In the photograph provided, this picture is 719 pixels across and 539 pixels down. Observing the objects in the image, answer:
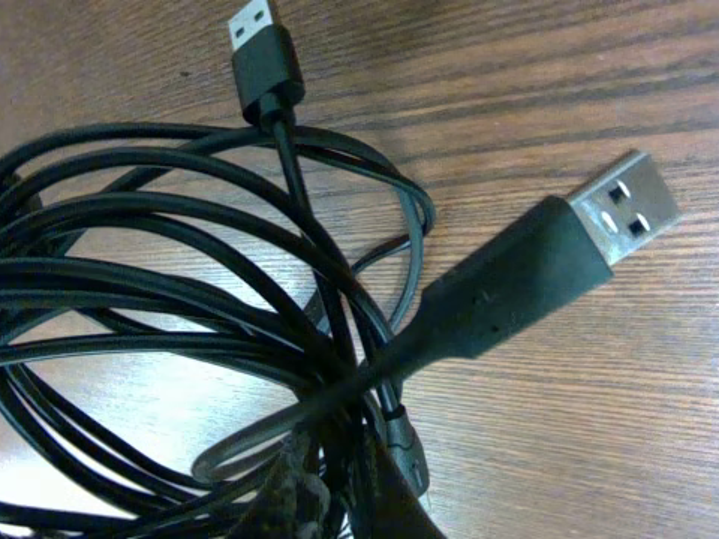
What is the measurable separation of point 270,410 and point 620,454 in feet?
0.489

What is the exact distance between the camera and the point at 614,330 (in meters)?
0.143

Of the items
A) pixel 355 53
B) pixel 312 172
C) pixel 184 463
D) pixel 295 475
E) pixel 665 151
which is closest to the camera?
pixel 295 475

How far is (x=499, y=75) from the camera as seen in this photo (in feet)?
0.414

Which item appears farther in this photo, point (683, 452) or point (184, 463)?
point (184, 463)

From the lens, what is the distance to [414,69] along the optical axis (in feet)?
0.442

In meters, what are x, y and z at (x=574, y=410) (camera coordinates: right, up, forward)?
(0.071, -0.047, 0.161)

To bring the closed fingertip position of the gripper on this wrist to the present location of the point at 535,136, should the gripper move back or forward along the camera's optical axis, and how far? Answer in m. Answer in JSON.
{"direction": "forward", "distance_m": 0.034}

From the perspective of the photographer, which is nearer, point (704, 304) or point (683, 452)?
point (704, 304)

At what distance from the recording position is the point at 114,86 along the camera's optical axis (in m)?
0.186

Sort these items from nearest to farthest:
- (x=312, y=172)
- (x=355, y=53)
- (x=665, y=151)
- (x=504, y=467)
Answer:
(x=665, y=151) < (x=355, y=53) < (x=312, y=172) < (x=504, y=467)

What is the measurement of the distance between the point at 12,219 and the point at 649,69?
13.8 cm

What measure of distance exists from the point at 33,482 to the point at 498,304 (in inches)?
21.96

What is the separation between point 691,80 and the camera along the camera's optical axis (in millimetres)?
110

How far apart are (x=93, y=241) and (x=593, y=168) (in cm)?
22.4

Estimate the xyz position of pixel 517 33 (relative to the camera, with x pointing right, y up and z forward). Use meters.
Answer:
(0.039, 0.058, 0.120)

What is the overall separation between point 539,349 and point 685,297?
0.043 m

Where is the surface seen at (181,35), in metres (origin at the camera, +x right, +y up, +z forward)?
(-0.060, 0.079, 0.162)

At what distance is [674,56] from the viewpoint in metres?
0.109

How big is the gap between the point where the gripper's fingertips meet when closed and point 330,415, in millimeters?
14

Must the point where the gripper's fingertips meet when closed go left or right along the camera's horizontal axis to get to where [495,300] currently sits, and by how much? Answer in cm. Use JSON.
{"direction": "right", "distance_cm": 2.3}

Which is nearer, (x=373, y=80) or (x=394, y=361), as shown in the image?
(x=394, y=361)

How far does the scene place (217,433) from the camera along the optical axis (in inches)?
10.49

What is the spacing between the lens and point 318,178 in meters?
0.164

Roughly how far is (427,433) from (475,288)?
137mm

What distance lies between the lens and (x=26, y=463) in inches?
17.70

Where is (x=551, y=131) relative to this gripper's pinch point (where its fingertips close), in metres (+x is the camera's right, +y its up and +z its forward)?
(0.052, 0.071, 0.032)
